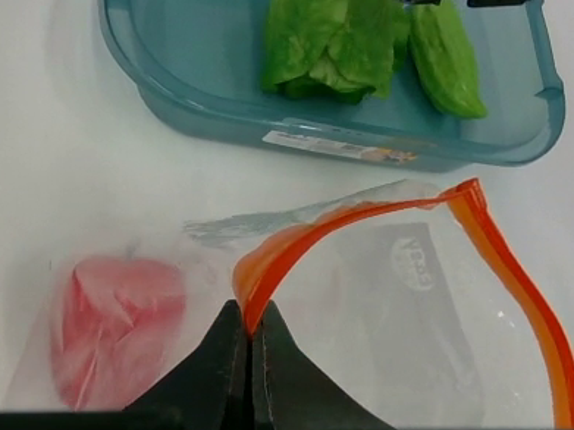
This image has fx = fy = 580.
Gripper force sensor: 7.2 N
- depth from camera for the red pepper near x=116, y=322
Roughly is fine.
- Close to 353 mm.
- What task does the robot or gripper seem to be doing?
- Handling a clear plastic bag, perhaps for bagging produce.
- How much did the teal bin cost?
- Can't tell from the photo.
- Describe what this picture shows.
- A dark gripper is at the orange edge of a clear plastic bag with a red item inside it or beneath it, near a teal bin holding green vegetable-like items on a white surface.
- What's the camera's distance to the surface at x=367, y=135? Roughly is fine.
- I'd estimate 406 mm.
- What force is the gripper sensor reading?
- The gripper force sensor reads 7.2 N.
